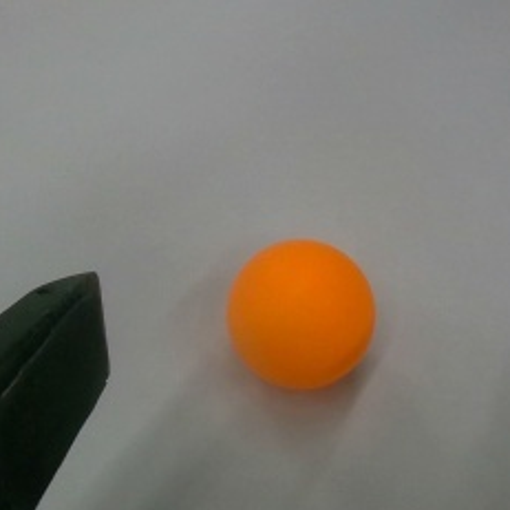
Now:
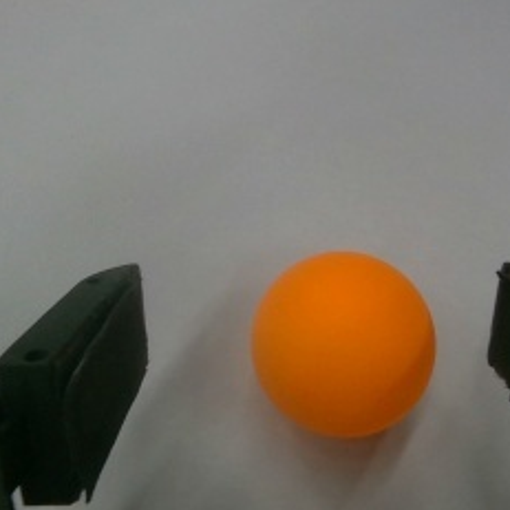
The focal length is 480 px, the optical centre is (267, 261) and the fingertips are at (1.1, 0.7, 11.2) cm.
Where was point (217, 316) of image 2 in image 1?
[197, 300]
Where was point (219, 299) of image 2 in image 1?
[200, 285]
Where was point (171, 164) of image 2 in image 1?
[159, 169]
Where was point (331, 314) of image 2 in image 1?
[290, 291]
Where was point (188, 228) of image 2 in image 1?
[173, 225]
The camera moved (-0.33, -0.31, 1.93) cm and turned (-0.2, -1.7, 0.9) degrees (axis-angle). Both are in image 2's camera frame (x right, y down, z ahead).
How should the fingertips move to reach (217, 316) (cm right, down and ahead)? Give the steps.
In image 1: (197, 300)
Lens distortion: small
Without the rotation = (197, 300) rotated by (0.2, 1.7, -0.9) degrees = (212, 299)
Parallax in y = 299 - 316 = -17 px
Pixels from centre = 299 - 261 = 38 px
Depth = (focal length * move down - pixels from centre * move ahead) / parallax = (480 * (-0.31) - 38 * 1.93) / (-17) = (-148.8 - 73.34) / (-17) = -222.14 / (-17) = 13.1 cm
Right of the camera = (x - centre x) * depth / focal length = (217 - 267) * 13.1 / 480 = -1.4 cm
Down from the camera = (y - centre y) * depth / focal length = (316 - 261) * 13.1 / 480 = 1.5 cm
Offset = (right, down, depth) - fingertips = (-1.4, 1.5, 13.1) - (1.1, 0.7, 11.2) = (-2.5, 0.8, 1.9) cm
Between the fingers? maybe
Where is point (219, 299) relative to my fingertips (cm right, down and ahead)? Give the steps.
In image 1: (200, 285)
Lens distortion: small
Without the rotation = (200, 285) rotated by (0.2, 1.7, -0.9) degrees = (215, 284)
Parallax in y = 284 - 299 = -15 px
Pixels from centre = 284 - 261 = 23 px
Depth = (focal length * move down - pixels from centre * move ahead) / parallax = (480 * (-0.31) - 23 * 1.93) / (-15) = (-148.8 - 44.39) / (-15) = -193.19 / (-15) = 12.9 cm
Right of the camera = (x - centre x) * depth / focal length = (219 - 267) * 12.9 / 480 = -1.3 cm
Down from the camera = (y - centre y) * depth / focal length = (299 - 261) * 12.9 / 480 = 1.0 cm
Offset = (right, down, depth) - fingertips = (-1.3, 1.0, 12.9) - (1.1, 0.7, 11.2) = (-2.4, 0.3, 1.7) cm
Between the fingers? maybe
